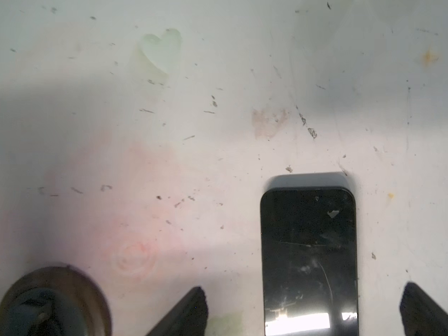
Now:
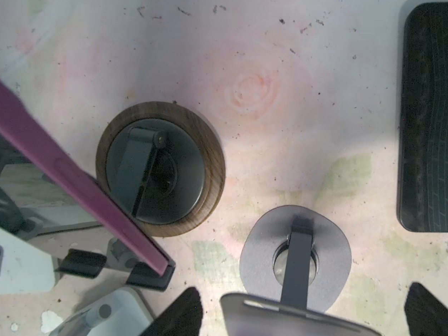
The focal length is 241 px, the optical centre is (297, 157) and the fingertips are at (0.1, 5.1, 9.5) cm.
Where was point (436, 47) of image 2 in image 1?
[287, 225]
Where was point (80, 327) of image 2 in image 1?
out of view
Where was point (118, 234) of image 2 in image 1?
out of view
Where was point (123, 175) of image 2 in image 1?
out of view
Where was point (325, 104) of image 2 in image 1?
[198, 268]
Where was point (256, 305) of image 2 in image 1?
out of view
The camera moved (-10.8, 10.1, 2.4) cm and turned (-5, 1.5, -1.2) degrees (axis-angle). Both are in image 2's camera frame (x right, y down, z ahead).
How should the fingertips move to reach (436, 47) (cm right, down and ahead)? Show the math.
Same point in image 1: (287, 225)
Lens distortion: small
Corrected for the turn = (287, 225) rotated by (5, -1.5, 1.2) degrees = (280, 203)
Shift in x = 280 - 436 = -156 px
Pixels from centre = 280 - 297 = -17 px
Depth = (focal length · move right - pixels from centre · move ahead) / shift = (241 · (-10.8) - (-17) · 2.4) / (-156) = (-2602.8 - (-40.8)) / (-156) = -2562 / (-156) = 16.4 cm
Right of the camera ≈ 9.5 cm
Down from the camera ≈ -7.1 cm
From the fingertips = (right, down, depth) - fingertips = (9.5, -7.1, 16.4) - (0.1, 5.1, 9.5) = (9.4, -12.2, 6.9) cm
Would closing now pinch that exact spot? no
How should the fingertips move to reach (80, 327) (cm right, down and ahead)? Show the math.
Same point in image 1: out of view, so can't triangulate
Depth ≈ 16.7 cm
Right of the camera ≈ -15.2 cm
Down from the camera ≈ 11.0 cm
From the fingertips = (right, down, depth) - fingertips = (-15.2, 11.0, 16.7) - (0.1, 5.1, 9.5) = (-15.3, 5.9, 7.2) cm
Would closing now pinch that exact spot? no
